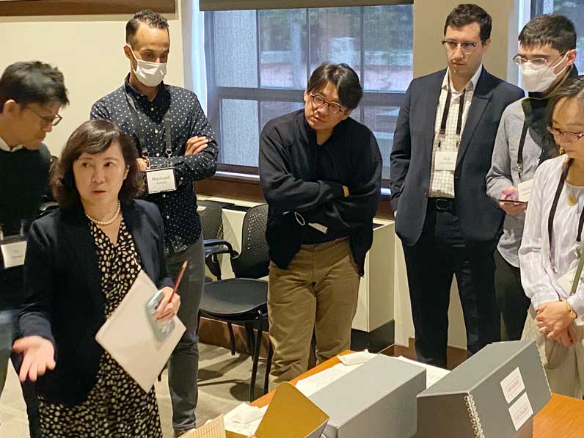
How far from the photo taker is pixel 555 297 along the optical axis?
2.43 metres

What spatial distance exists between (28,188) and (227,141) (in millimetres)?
2365

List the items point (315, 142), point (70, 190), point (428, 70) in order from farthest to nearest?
point (428, 70) > point (315, 142) > point (70, 190)

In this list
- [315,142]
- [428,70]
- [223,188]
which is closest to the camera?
[315,142]

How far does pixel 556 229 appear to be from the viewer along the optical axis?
8.07ft

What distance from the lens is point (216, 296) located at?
3897mm

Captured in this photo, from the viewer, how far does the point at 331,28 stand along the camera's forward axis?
4.39 m

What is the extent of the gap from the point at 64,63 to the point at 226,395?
2.32 metres

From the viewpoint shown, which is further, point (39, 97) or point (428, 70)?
point (428, 70)

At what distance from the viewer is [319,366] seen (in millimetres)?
2305

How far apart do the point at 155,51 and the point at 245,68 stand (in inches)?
62.6

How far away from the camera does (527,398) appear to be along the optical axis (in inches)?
71.9

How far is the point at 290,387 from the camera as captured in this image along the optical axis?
153cm

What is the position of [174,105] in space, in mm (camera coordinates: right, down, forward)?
(-465, -448, 3315)

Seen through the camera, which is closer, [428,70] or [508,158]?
[508,158]

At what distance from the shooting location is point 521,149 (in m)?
3.19

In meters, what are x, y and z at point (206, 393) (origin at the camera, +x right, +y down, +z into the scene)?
(-0.41, 0.82, 4.00)

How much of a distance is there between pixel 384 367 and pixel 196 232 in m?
1.61

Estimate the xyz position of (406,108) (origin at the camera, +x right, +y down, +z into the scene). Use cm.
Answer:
(47, -46, 350)

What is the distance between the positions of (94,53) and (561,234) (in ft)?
10.8

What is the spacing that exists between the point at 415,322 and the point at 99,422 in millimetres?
1737

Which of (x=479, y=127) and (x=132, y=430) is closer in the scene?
(x=132, y=430)

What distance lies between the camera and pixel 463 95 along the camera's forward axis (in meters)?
3.37
